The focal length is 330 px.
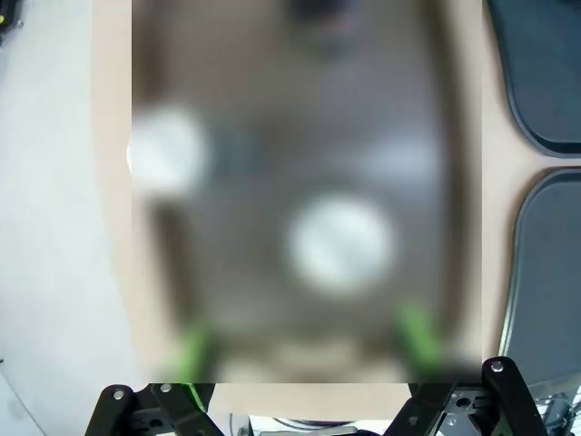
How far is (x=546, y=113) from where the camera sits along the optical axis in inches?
8.74

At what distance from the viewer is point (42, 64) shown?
0.978 ft

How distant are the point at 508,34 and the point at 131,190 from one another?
40.3cm

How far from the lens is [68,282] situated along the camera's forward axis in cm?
37.3

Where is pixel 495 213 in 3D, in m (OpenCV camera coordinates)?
(0.178, -0.018, 0.258)

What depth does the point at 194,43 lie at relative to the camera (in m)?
0.263

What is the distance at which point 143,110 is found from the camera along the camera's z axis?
0.934 ft

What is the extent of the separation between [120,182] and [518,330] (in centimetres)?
45.2

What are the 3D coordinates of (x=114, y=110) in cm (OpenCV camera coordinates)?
(-19.4, -13.2, 29.6)

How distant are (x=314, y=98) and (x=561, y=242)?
27.4 centimetres

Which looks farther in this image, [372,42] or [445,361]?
[372,42]

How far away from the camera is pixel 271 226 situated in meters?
0.294

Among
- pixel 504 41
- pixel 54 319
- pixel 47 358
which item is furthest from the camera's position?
pixel 47 358

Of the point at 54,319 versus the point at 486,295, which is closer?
the point at 486,295

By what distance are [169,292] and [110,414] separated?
26.9cm

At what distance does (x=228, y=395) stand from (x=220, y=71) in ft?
1.186

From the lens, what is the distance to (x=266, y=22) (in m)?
0.248

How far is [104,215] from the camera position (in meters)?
0.330

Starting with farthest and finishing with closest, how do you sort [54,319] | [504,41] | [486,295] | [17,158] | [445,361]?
1. [54,319]
2. [17,158]
3. [486,295]
4. [504,41]
5. [445,361]

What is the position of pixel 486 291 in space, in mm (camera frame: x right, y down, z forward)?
(182, 55, 277)

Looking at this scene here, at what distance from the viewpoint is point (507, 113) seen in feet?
0.765

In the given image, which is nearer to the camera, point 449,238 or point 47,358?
point 449,238

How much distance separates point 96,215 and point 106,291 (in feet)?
0.317
